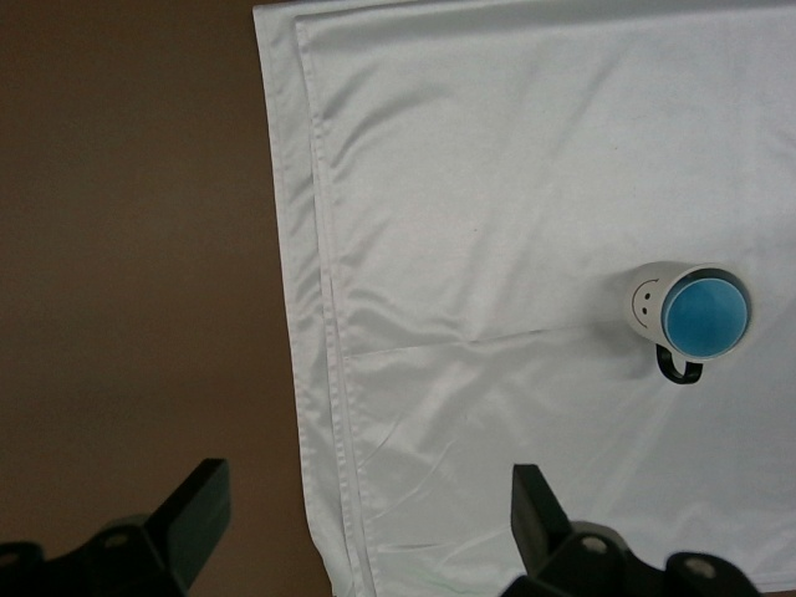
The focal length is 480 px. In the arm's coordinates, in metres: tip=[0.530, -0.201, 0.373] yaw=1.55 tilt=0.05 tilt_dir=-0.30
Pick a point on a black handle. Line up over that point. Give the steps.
Black handle: at (692, 373)
Where the gripper would land: (397, 315)
Error right in the image ≈ 0.294 m
Error up in the image ≈ -0.054 m
Image right, in the arm's axes = (cos(yaw), sin(yaw)) = (cos(1.55), sin(1.55)) = (0.021, 1.000)
Image up, in the arm's axes = (-sin(yaw), cos(yaw)) = (-1.000, 0.021)
Move = error right × image right + error up × image up = 0.294 × (0.021, 1.000) + (-0.054) × (-1.000, 0.021) = (0.060, 0.293) m
New position = tip + move = (0.530, -0.201) + (0.060, 0.293) = (0.590, 0.092) m
Length of the move = √(0.060² + 0.293²) = 0.299 m
Lined up before the move (within 0.02 m)? 0.299 ≥ 0.02, so no
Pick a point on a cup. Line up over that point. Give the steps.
Cup: at (692, 310)
Where the gripper would land: (397, 315)
Error right in the image ≈ 0.277 m
Error up in the image ≈ 0.014 m
Image right, in the arm's axes = (cos(yaw), sin(yaw)) = (cos(1.55), sin(1.55)) = (0.021, 1.000)
Image up, in the arm's axes = (-sin(yaw), cos(yaw)) = (-1.000, 0.021)
Move = error right × image right + error up × image up = 0.277 × (0.021, 1.000) + 0.014 × (-1.000, 0.021) = (-0.008, 0.277) m
New position = tip + move = (0.530, -0.201) + (-0.008, 0.277) = (0.522, 0.076) m
Length of the move = √((-0.008)² + 0.277²) = 0.277 m
Lined up before the move (within 0.02 m)? 0.277 ≥ 0.02, so no
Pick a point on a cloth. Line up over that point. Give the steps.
Cloth: at (485, 158)
Where the gripper would land: (397, 315)
Error right in the image ≈ 0.097 m
Error up in the image ≈ 0.167 m
Image right, in the arm's axes = (cos(yaw), sin(yaw)) = (cos(1.55), sin(1.55)) = (0.021, 1.000)
Image up, in the arm's axes = (-sin(yaw), cos(yaw)) = (-1.000, 0.021)
Move = error right × image right + error up × image up = 0.097 × (0.021, 1.000) + 0.167 × (-1.000, 0.021) = (-0.165, 0.101) m
New position = tip + move = (0.530, -0.201) + (-0.165, 0.101) = (0.365, -0.100) m
Length of the move = √((-0.165)² + 0.101²) = 0.193 m
Lined up before the move (within 0.02 m)? 0.193 ≥ 0.02, so no
